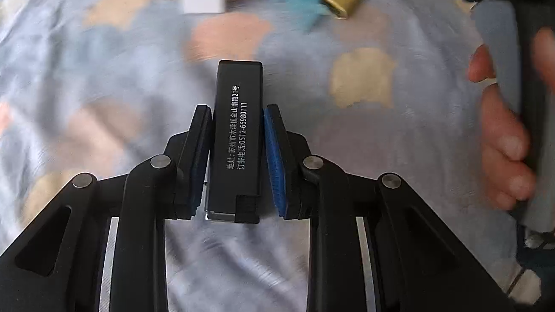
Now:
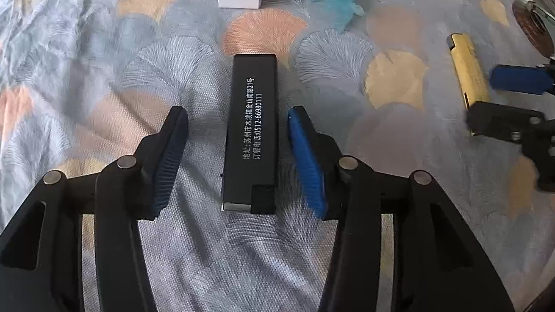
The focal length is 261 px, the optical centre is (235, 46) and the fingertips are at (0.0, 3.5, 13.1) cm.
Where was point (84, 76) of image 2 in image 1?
[58, 89]
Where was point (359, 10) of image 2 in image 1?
[323, 9]
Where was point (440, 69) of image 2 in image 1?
[409, 64]
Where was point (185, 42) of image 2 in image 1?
[152, 50]
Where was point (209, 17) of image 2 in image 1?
[174, 24]
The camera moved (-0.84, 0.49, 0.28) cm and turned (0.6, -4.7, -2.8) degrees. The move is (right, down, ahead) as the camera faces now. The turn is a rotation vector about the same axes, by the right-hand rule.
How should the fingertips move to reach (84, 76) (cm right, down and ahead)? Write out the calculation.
Match in image 1: (58, 89)
Lens distortion: too large to triangulate
Estimated depth ~ 14.5 cm
Right of the camera ~ -9.5 cm
Down from the camera ~ 1.9 cm
From the fingertips = (right, down, depth) - fingertips = (-9.5, 1.9, 14.5) - (0.0, 3.5, 13.1) = (-9.5, -1.6, 1.4) cm
Between the fingers? no
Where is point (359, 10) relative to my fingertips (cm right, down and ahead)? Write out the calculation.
Match in image 1: (323, 9)
Lens distortion: too large to triangulate
Estimated depth ~ 15.8 cm
Right of the camera ~ 8.2 cm
Down from the camera ~ -2.4 cm
From the fingertips = (right, down, depth) - fingertips = (8.2, -2.4, 15.8) - (0.0, 3.5, 13.1) = (8.2, -5.9, 2.7) cm
Between the fingers? no
